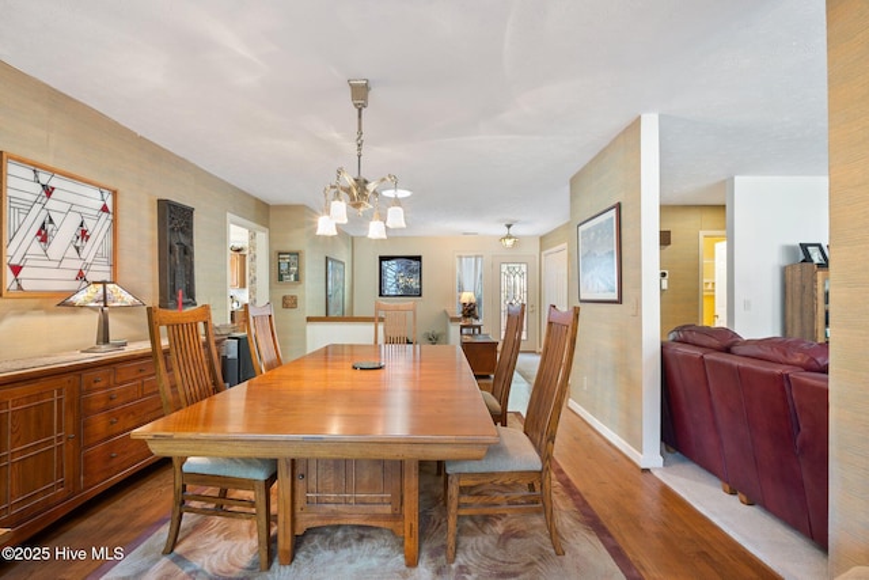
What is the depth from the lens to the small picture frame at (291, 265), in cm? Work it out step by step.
Edges: (289, 251), (289, 283)
Actual span across the view ≈ 40.6 cm
Span in pixels = 283 - 251 = 32 px
Focal length ≈ 420 px
Depth = focal length · actual span / span in pixels = 420 · 40.6 / 32 = 532.9 cm
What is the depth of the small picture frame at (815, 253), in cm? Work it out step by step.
Edges: (800, 261), (828, 261)
Actual span across the view ≈ 27.8 cm
Span in pixels = 828 - 800 = 28 px
Depth = focal length · actual span / span in pixels = 420 · 27.8 / 28 = 417.0 cm
